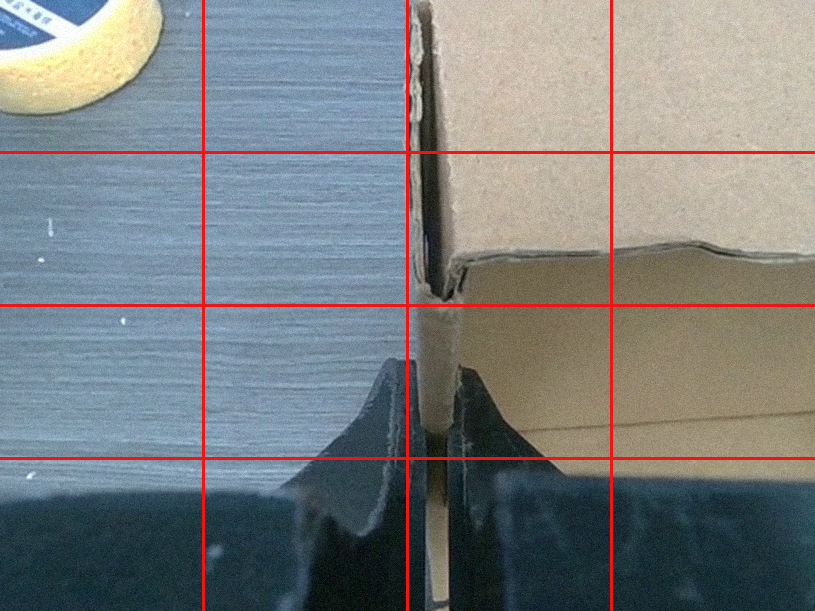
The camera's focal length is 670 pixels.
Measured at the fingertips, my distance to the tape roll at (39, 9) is 30.4cm.
